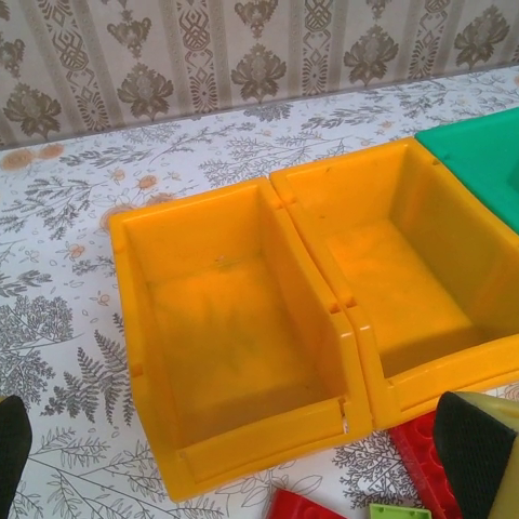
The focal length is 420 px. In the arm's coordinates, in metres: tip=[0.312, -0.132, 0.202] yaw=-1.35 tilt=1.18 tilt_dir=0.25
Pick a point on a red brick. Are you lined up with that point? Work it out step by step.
Red brick: at (420, 465)
Where the gripper would land if it went straight down: below the picture
Offset right in the picture ≈ 0.092 m
Offset up in the picture ≈ 0.032 m
Picture right, in the arm's axes = (cos(yaw), sin(yaw)) = (cos(-1.35), sin(-1.35)) = (0.219, -0.976)
Picture up, in the arm's axes = (-sin(yaw), cos(yaw)) = (0.976, 0.219)
Move = offset right · picture right + offset up · picture up = 0.092 · (0.219, -0.976) + 0.032 · (0.976, 0.219) = (0.051, -0.083) m
Goal = tip + move = (0.312, -0.132) + (0.051, -0.083) = (0.363, -0.215) m
Length of the move = √(0.051² + (-0.083)²) = 0.097 m
Lined up (within 0.02 m)? 0.097 ≥ 0.02, so no
